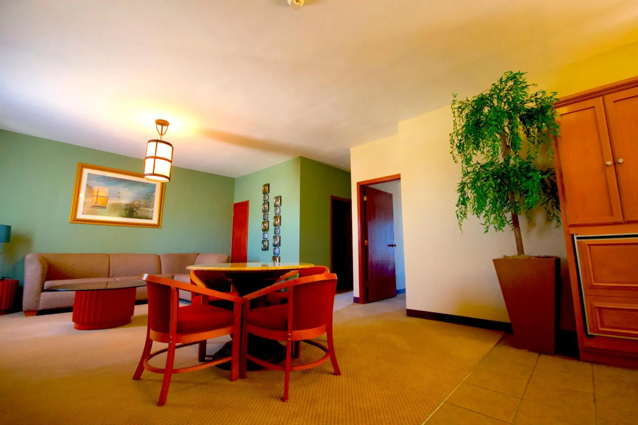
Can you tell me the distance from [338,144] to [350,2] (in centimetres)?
277

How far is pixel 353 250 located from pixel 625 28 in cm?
383

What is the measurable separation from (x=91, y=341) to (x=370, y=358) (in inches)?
106

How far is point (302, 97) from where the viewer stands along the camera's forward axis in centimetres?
333

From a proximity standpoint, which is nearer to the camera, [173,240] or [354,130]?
[354,130]

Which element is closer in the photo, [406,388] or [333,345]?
[406,388]

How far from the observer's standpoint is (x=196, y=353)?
224 cm

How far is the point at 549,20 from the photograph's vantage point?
2.21 meters

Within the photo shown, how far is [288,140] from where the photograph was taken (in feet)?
15.1

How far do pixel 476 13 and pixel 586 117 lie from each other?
122 centimetres

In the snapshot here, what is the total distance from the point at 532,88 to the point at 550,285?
2.14 metres

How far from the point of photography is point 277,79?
9.67 feet

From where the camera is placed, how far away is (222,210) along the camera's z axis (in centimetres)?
661

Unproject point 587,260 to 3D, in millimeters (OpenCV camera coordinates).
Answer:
(2060, 369, 2029)

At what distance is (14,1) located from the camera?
80.0 inches

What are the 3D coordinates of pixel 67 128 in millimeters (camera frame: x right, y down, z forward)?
(-3945, -1325, 4160)

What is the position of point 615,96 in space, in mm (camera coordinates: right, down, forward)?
(2273, -888, 2027)

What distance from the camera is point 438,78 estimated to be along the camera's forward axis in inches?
115

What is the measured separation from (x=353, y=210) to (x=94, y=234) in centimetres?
478

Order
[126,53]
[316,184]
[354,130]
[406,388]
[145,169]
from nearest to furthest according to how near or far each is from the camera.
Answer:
[406,388] → [126,53] → [145,169] → [354,130] → [316,184]

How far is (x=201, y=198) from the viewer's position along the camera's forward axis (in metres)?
6.31

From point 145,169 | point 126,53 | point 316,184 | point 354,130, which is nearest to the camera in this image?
point 126,53
